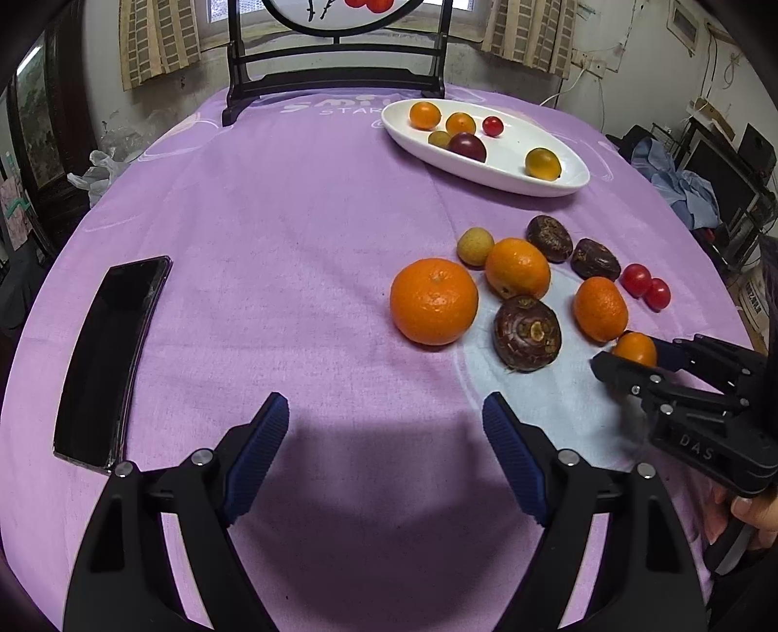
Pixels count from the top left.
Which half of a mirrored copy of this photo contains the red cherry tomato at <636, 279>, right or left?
left
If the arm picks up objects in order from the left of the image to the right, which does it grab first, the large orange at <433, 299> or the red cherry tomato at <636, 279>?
the large orange
